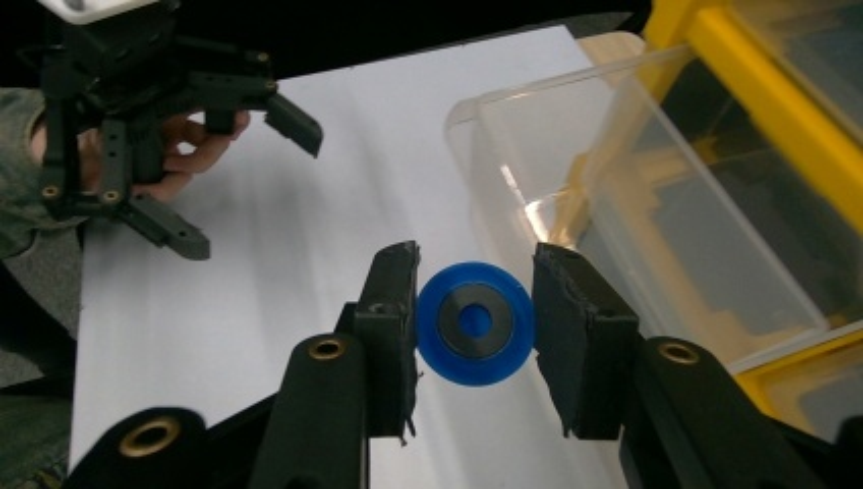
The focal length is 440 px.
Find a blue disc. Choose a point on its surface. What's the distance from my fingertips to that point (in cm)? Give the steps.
Where the fingertips would meet: at (465, 270), depth ≈ 11.2 cm
Blue disc: at (475, 306), depth ≈ 8.6 cm
Forward = object depth - fingertip depth = 8.6 - 11.2 = -2.6 cm
Right of the fingertips ≈ 0.0 cm
Down from the fingertips ≈ 0.5 cm
Straight-line distance = sqrt(forward^2 + right^2 + down^2) = sqrt((-2.6)^2 + 0.0^2 + 0.5^2) = 2.6 cm
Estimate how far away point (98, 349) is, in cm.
31.6
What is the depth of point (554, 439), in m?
0.291
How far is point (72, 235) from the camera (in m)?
1.098
